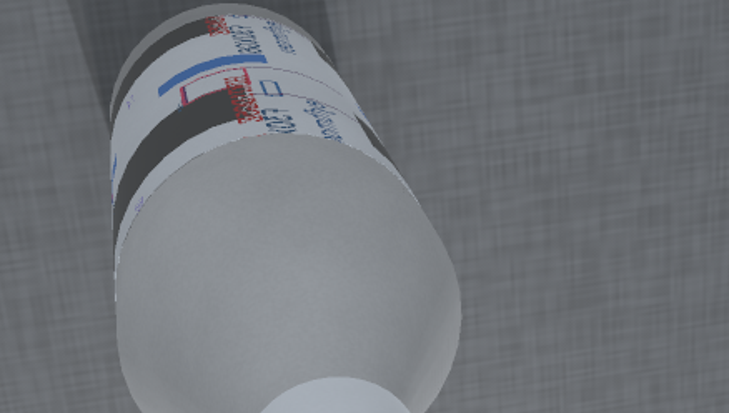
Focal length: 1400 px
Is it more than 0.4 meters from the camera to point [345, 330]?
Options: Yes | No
No
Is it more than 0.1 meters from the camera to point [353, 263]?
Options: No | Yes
Yes
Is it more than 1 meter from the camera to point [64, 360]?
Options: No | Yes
No
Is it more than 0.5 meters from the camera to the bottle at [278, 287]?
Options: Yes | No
No
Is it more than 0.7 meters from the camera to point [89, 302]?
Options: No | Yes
No
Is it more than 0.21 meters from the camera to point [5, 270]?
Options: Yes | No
Yes
